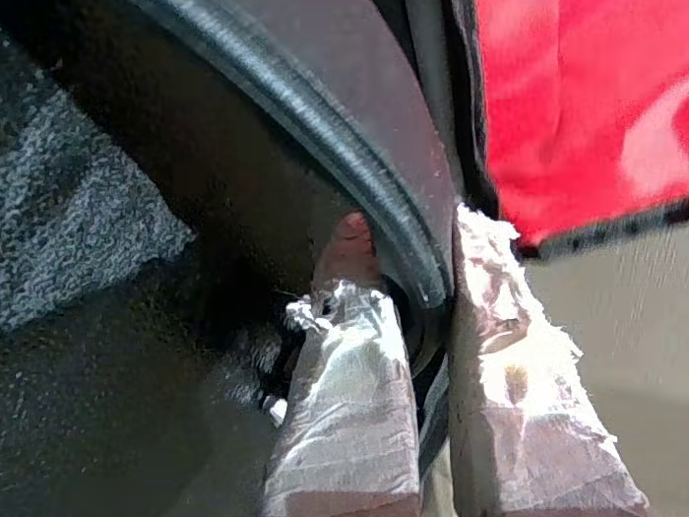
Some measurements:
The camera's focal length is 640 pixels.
<question>Compare the depth of point (x=613, y=322) and point (x=608, y=66); which is closer to the camera?</question>
<answer>point (x=608, y=66)</answer>
<question>Hey, which is nearer the camera, point (x=688, y=102) or point (x=644, y=415)?</question>
<answer>point (x=688, y=102)</answer>
<question>What's the depth of point (x=672, y=285) in this frame (centimetres)? Number only.</question>
<answer>34.6</answer>
<question>Say which is more distant from the camera: point (x=586, y=306) or point (x=508, y=90).</question>
<answer>point (x=586, y=306)</answer>
<question>Estimate, in the real 3D scene, the distance from point (x=508, y=90) to point (x=688, y=102). Use centimetres. Number only.</question>
<answer>6.8</answer>
